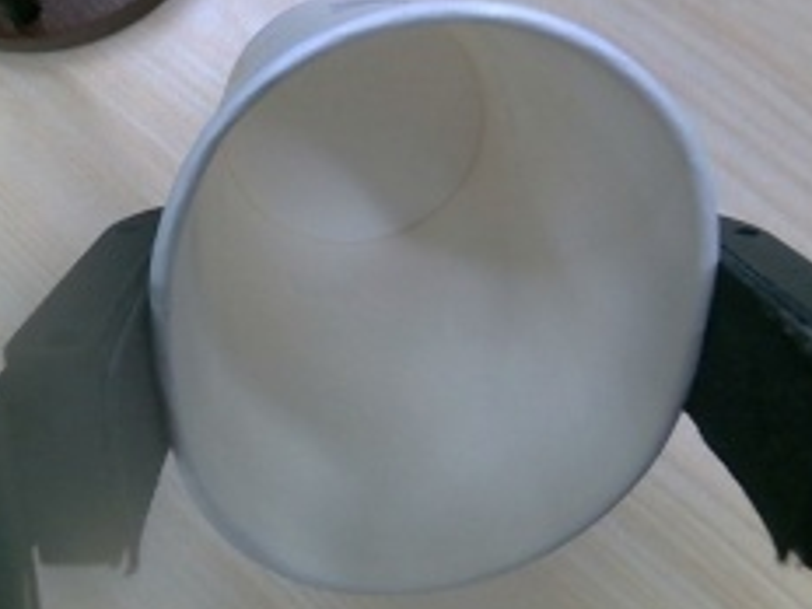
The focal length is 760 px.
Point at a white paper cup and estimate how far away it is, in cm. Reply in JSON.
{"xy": [428, 271], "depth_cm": 14.7}
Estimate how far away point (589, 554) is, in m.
0.188
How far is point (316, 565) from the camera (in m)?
0.084
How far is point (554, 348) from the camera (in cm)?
10.8
